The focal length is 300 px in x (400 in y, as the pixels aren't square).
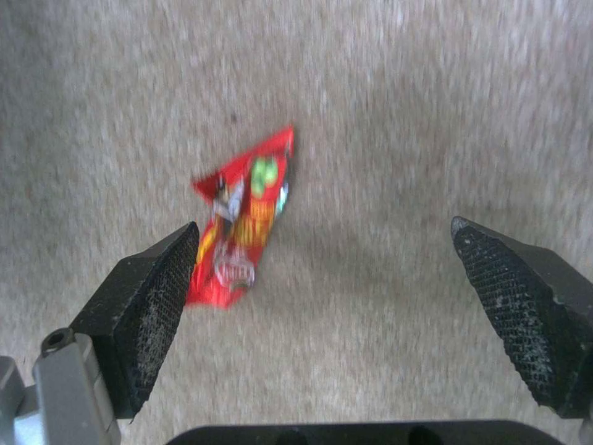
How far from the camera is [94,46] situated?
0.15 m

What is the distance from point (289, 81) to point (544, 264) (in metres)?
0.11

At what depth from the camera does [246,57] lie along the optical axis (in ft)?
0.46

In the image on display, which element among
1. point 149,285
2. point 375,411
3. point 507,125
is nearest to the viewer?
point 149,285

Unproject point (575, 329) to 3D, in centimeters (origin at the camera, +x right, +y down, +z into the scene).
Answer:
(6.4, 1.8, 6.9)

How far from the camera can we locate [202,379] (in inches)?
7.38

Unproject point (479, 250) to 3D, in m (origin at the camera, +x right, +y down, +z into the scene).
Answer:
(0.062, 0.007, 0.102)

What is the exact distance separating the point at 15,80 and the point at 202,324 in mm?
144

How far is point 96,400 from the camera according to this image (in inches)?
2.51

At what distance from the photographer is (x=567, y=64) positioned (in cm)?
11.8

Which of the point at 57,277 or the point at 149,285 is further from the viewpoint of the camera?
the point at 57,277

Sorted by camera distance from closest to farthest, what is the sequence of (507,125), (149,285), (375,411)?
(149,285), (507,125), (375,411)

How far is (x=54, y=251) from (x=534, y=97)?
0.864ft

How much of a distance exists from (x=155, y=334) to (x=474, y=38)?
5.65 inches

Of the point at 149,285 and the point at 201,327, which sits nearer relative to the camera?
the point at 149,285

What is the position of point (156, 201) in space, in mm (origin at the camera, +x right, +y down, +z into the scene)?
(-78, -9, 166)

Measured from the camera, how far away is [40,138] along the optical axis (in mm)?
170

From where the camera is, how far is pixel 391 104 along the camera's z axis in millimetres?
133

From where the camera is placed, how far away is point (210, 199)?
159 millimetres

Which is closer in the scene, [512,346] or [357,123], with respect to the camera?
[512,346]

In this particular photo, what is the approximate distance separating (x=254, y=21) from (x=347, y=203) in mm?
76

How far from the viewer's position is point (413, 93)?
0.427 feet

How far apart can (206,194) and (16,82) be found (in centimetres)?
11.8
